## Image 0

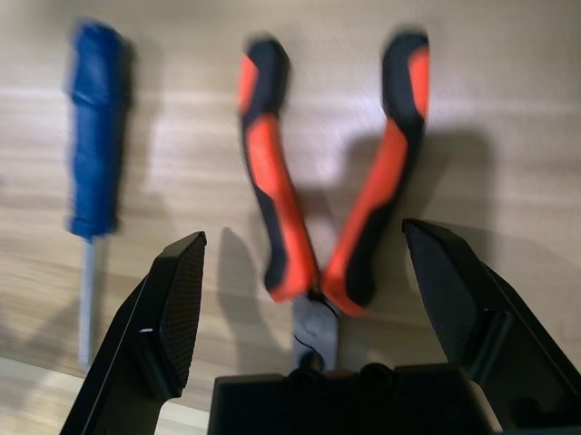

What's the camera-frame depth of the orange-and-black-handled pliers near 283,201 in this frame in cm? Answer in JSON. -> {"value_cm": 14.2}
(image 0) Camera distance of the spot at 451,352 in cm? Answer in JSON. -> {"value_cm": 9.3}
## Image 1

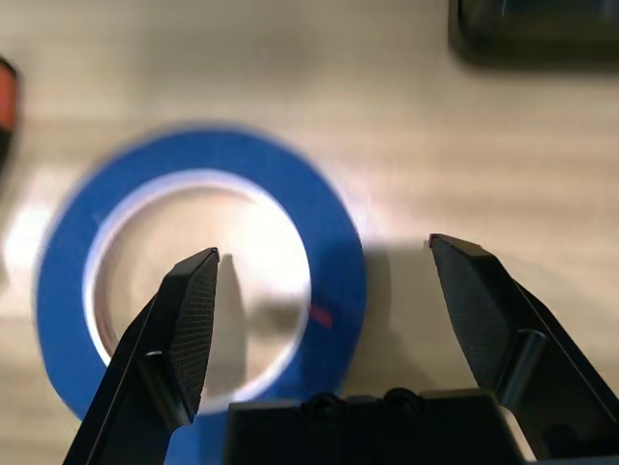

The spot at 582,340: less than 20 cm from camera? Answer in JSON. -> {"value": true}
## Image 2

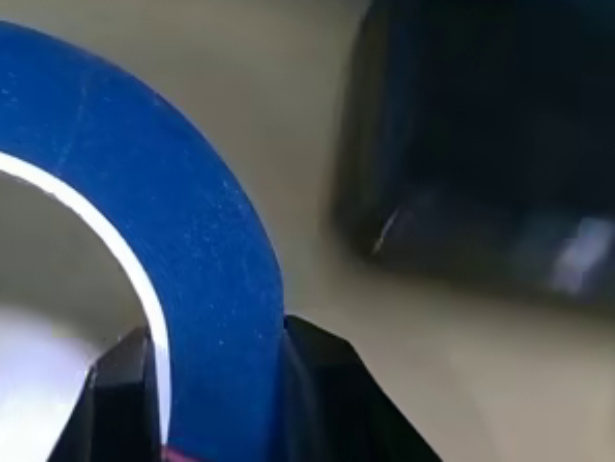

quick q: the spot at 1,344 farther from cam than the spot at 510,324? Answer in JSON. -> {"value": false}
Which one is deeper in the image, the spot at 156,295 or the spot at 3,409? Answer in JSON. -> {"value": "spot at 3,409"}
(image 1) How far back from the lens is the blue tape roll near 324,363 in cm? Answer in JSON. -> {"value_cm": 14.6}
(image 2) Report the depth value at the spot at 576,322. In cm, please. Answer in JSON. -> {"value_cm": 23.5}
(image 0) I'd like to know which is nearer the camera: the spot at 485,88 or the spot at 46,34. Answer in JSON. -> {"value": "spot at 485,88"}
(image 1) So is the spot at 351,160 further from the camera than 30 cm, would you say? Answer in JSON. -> {"value": false}
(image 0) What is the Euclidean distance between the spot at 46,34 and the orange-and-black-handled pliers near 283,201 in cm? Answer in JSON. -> {"value_cm": 14.8}
